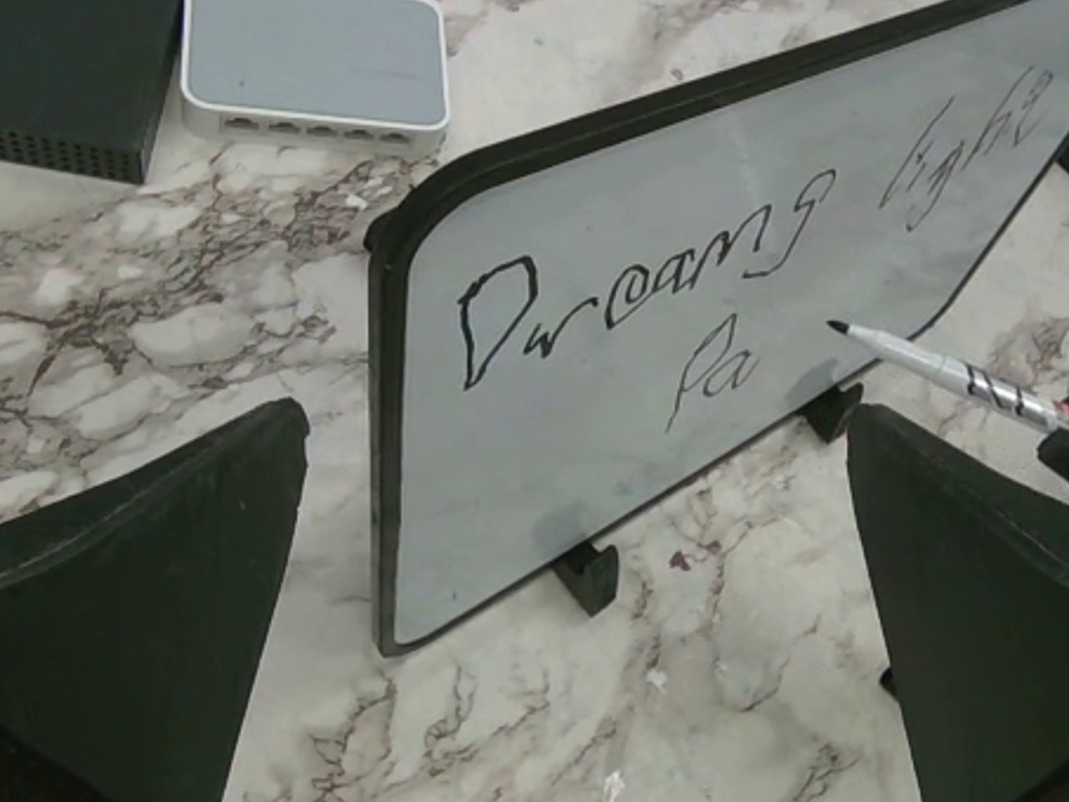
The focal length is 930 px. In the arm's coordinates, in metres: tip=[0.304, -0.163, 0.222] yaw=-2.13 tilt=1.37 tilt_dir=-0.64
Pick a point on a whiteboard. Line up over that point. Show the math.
Whiteboard: pixel (605, 291)
Spot straight below the gripper: (419, 576)
Gap right in the image ≈ 0.019 m
Gap up in the image ≈ 0.047 m
Image right, in the arm's axes = (cos(yaw), sin(yaw)) = (cos(-2.13), sin(-2.13)) = (-0.531, -0.848)
Image up, in the arm's axes = (-sin(yaw), cos(yaw)) = (0.848, -0.531)
Move = gap right × image right + gap up × image up = 0.019 × (-0.531, -0.848) + 0.047 × (0.848, -0.531) = (0.030, -0.041) m
Goal = tip + move = (0.304, -0.163) + (0.030, -0.041) = (0.334, -0.204) m
Distance to move = √(0.030² + (-0.041)²) = 0.051 m
Lined up before moving (within 0.02 m)? 0.051 ≥ 0.02, so no
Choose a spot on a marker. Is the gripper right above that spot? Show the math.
Marker: pixel (952, 373)
Spot straight below the gripper: (419, 576)
Gap right in the image ≈ 0.141 m
Gap up in the image ≈ 0.058 m
Image right, in the arm's axes = (cos(yaw), sin(yaw)) = (cos(-2.13), sin(-2.13)) = (-0.531, -0.848)
Image up, in the arm's axes = (-sin(yaw), cos(yaw)) = (0.848, -0.531)
Move = gap right × image right + gap up × image up = 0.141 × (-0.531, -0.848) + 0.058 × (0.848, -0.531) = (-0.026, -0.150) m
Goal = tip + move = (0.304, -0.163) + (-0.026, -0.150) = (0.278, -0.313) m
Distance to move = √((-0.026)² + (-0.150)²) = 0.152 m
Lined up (within 0.02 m)? 0.152 ≥ 0.02, so no
